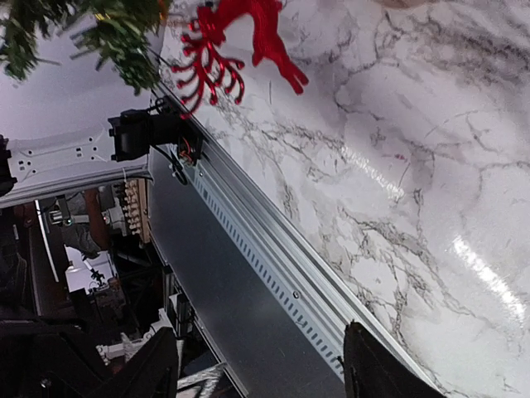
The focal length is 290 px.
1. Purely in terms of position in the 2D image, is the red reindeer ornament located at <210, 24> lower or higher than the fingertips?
In the 2D image, the red reindeer ornament located at <210, 24> appears higher than the fingertips.
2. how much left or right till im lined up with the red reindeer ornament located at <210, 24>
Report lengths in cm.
2.0 centimeters left, roughly.
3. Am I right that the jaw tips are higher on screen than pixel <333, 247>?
No.
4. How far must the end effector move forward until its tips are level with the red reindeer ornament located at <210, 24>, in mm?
I'd say 58 millimeters.
